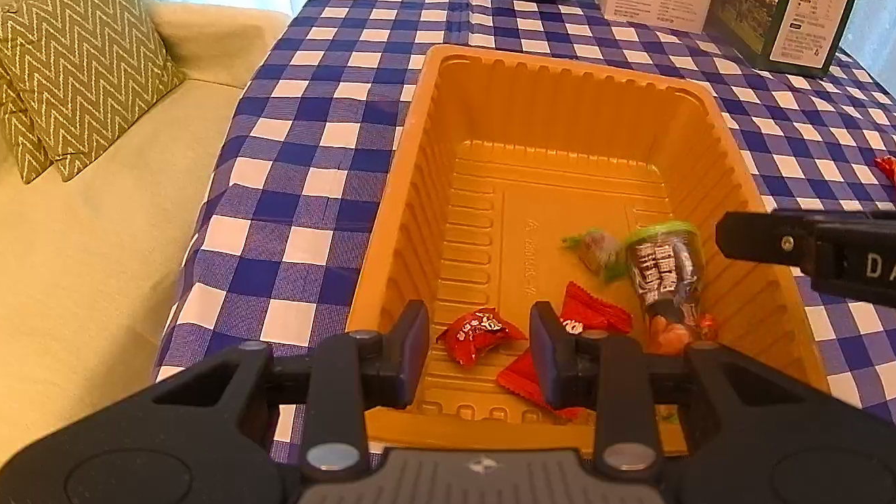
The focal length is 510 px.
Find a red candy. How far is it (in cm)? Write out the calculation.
Location: (474, 333)
Edges: (446, 350), (505, 321)
Span in pixels = √((505 - 446)² + (350 - 321)²) = 66 px
True span ≈ 3.3 cm
Depth = focal length × true span / span in pixels = 510 × 3.3 / 66 = 25.5 cm
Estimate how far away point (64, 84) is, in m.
0.71
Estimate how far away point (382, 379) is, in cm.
9.3
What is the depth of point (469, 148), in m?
0.37
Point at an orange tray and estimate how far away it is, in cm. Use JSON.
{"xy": [519, 153], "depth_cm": 37.6}
